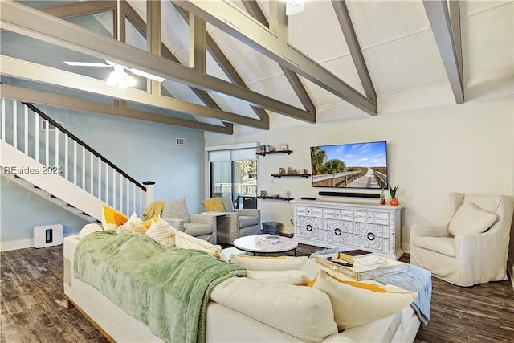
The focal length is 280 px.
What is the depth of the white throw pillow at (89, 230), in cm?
270.3
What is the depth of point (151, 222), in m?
2.68
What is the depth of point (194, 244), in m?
2.12
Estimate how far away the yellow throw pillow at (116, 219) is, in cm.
290.8
